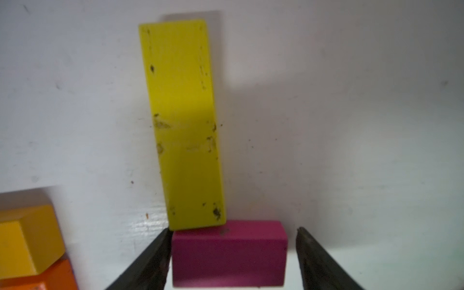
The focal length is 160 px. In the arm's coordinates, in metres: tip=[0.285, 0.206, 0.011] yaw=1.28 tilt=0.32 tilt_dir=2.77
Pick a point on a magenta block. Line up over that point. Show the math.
Magenta block: at (230, 253)
Spot straight below the gripper: (231, 236)
Gap right in the image ≈ -0.001 m
Gap up in the image ≈ 0.005 m, ignoring height (the point only appears below the landing spot because of the viewpoint)
Image right, in the arm's axes = (cos(yaw), sin(yaw)) = (cos(1.28), sin(1.28)) = (0.287, 0.958)
Image up, in the arm's axes = (-sin(yaw), cos(yaw)) = (-0.958, 0.287)
Move = gap right · image right + gap up · image up = -0.001 · (0.287, 0.958) + 0.005 · (-0.958, 0.287) = (-0.005, 0.000) m
New position = tip + move = (0.285, 0.206) + (-0.005, 0.000) = (0.280, 0.206) m
Distance to move = √((-0.005)² + 0.000²) = 0.005 m
Lined up to begin with (within 0.02 m)? 0.005 < 0.02, so yes
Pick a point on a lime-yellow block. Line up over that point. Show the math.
Lime-yellow block: at (183, 126)
Spot straight below the gripper: (231, 236)
Gap right in the image ≈ -0.022 m
Gap up in the image ≈ 0.060 m
Image right, in the arm's axes = (cos(yaw), sin(yaw)) = (cos(1.28), sin(1.28)) = (0.287, 0.958)
Image up, in the arm's axes = (-sin(yaw), cos(yaw)) = (-0.958, 0.287)
Move = gap right · image right + gap up · image up = -0.022 · (0.287, 0.958) + 0.060 · (-0.958, 0.287) = (-0.064, -0.004) m
New position = tip + move = (0.285, 0.206) + (-0.064, -0.004) = (0.221, 0.202) m
Distance to move = √((-0.064)² + (-0.004)²) = 0.064 m
Lined up to begin with (within 0.02 m)? 0.064 ≥ 0.02, so no
